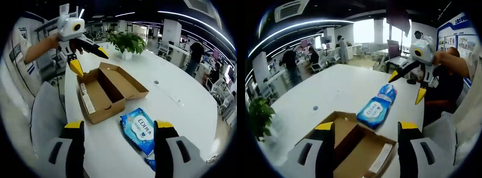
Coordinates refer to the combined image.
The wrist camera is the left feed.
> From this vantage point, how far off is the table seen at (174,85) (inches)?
Depth: 19.3 inches.
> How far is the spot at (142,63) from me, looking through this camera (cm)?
73.7 centimetres or so.
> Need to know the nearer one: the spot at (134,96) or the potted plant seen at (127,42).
The spot at (134,96) is nearer the lens.
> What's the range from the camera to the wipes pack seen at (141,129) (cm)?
24.6 centimetres, roughly.
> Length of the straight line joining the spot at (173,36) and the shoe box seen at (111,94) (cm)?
Around 571.3 centimetres, point to point.
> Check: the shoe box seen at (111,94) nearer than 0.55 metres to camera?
yes
